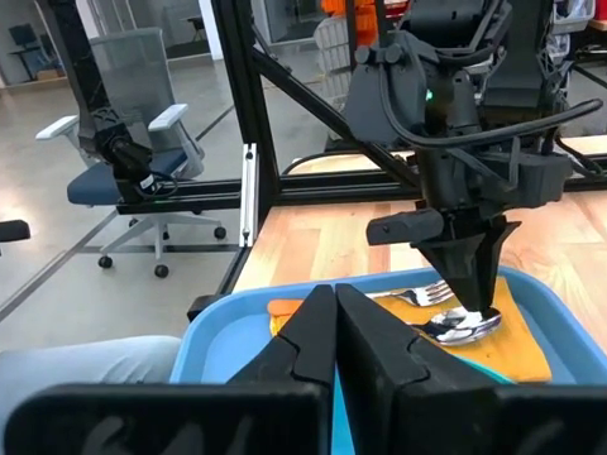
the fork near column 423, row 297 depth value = 0.41 m
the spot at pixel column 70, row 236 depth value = 2.49 m
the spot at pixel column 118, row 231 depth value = 2.45 m
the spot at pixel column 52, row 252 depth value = 2.36 m
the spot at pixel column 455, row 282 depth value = 0.34 m
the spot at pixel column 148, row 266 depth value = 2.07 m
